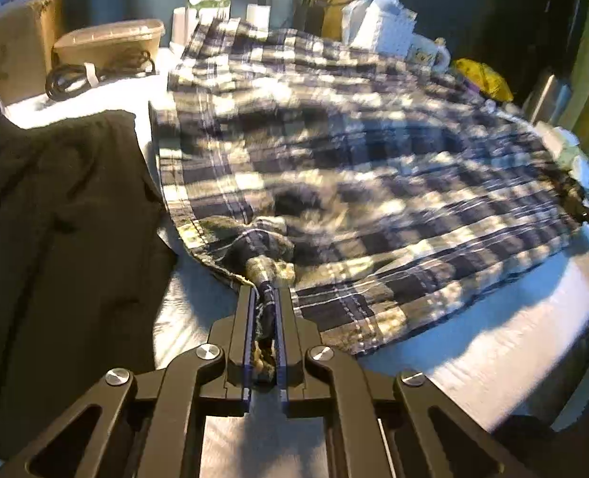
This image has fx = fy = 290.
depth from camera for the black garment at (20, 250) Approx. 4.4 inches.
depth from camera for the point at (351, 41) Approx. 17.6 inches.
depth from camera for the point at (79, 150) Approx. 6.3 inches.
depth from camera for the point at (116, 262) Approx. 5.1 inches.
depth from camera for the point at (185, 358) Approx. 2.9 inches.
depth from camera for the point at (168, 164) Approx. 7.1 inches.
